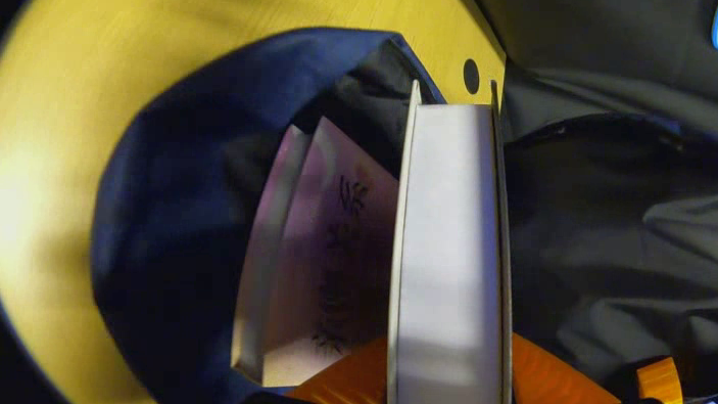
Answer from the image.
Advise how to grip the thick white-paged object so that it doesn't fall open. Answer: Squeeze both covers firmly together.
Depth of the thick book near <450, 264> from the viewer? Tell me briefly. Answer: 4.1 inches.
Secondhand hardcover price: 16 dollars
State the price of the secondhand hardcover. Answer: 16 dollars
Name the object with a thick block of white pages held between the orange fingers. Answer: A hardcover book.
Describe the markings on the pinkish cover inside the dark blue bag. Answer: It has dark, brush-like written characters running along it.
